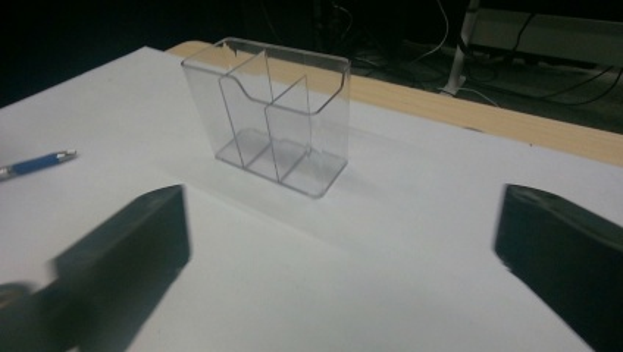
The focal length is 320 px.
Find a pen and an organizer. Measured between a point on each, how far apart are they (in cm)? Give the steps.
Pen: pixel (53, 159), depth ≈ 32.9 cm
Organizer: pixel (269, 90), depth ≈ 29.9 cm
Gap in the image plane ≈ 23.7 cm
Depth gap = 32.9 - 29.9 = 3.0 cm
Straight-line distance = sqrt(gap in the image plane^2 + depth gap^2) = sqrt(23.7^2 + 3.0^2) = 23.9 cm
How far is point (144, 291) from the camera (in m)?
0.070
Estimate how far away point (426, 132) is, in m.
0.334
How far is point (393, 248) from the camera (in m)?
0.237
